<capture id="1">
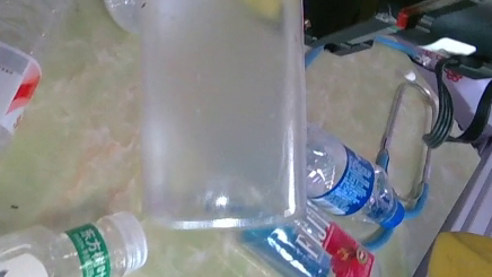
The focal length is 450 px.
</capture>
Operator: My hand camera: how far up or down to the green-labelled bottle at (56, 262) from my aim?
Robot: Down by 14.0cm
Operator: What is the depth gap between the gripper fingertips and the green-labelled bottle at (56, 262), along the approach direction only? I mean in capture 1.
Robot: 10.2cm
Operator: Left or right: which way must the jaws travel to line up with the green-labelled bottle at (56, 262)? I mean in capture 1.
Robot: Left
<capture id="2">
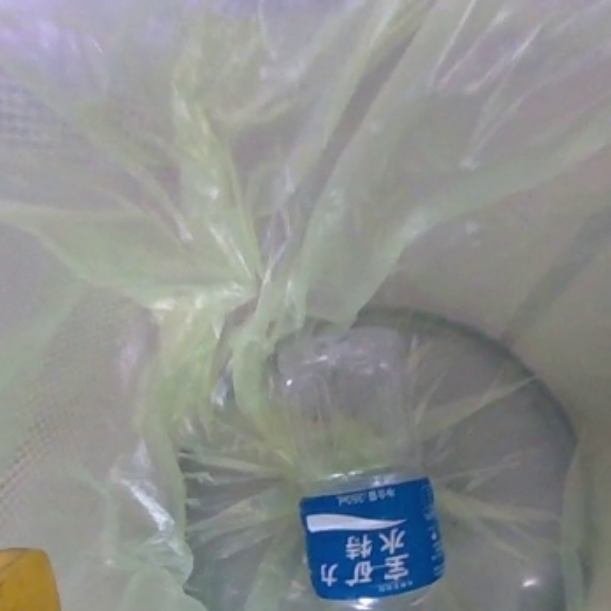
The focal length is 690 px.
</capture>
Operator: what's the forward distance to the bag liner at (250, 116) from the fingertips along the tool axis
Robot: 10.7cm
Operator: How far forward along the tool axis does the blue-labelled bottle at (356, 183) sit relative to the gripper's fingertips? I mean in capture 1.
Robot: 22.0cm
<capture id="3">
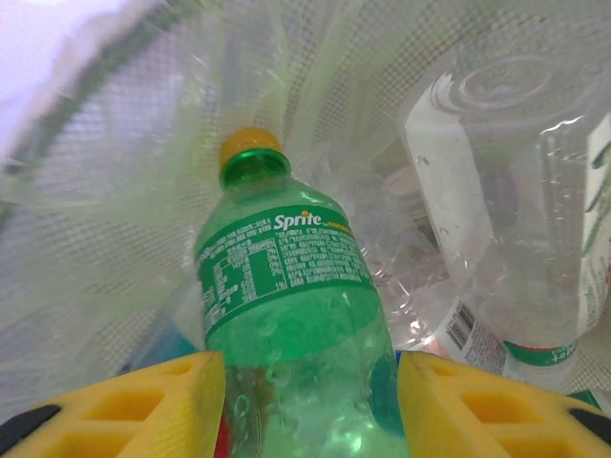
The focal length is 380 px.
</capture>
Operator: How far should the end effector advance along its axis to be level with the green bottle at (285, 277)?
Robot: 1.9cm
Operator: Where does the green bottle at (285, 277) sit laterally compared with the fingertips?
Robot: Left by 0.7cm
